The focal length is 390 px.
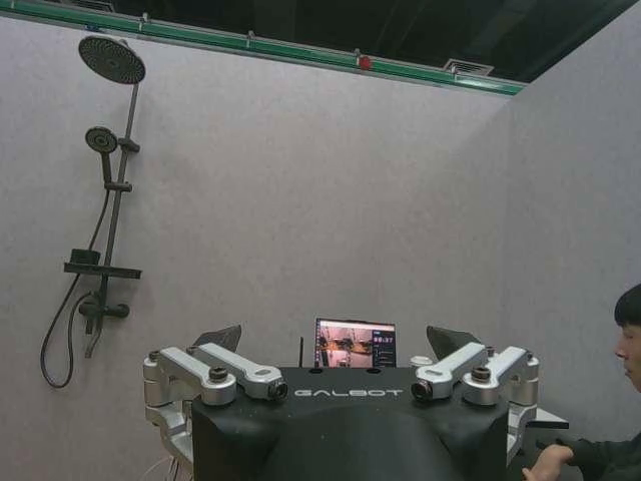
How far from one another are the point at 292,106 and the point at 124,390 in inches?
57.11

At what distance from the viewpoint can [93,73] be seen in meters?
1.724

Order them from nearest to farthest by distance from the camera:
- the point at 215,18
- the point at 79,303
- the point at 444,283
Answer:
the point at 79,303 < the point at 444,283 < the point at 215,18

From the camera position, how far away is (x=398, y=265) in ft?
6.023

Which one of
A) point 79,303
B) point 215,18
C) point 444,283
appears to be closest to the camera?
point 79,303

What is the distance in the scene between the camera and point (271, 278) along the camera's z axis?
1.752 m

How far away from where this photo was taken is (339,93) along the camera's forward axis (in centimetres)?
187.8

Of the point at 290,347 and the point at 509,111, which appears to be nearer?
the point at 290,347

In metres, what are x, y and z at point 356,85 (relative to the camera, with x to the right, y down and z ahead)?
(0.191, -0.762, 1.893)

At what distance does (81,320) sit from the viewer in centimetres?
161.9

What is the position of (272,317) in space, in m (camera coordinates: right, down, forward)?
(-0.192, 0.328, 1.735)

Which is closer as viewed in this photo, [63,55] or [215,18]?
[63,55]

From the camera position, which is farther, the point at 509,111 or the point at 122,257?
the point at 509,111

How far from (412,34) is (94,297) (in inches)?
165.33

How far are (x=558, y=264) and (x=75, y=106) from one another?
7.024ft

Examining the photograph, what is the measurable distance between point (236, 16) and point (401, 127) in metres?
3.210

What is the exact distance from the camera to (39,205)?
165.0cm

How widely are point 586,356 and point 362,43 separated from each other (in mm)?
4245

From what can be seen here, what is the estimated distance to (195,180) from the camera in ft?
5.744

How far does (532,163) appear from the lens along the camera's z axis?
176.9 centimetres

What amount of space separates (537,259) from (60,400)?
207.7cm

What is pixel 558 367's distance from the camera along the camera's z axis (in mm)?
1493

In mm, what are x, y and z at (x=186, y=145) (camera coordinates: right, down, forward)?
(-584, -438, 1761)
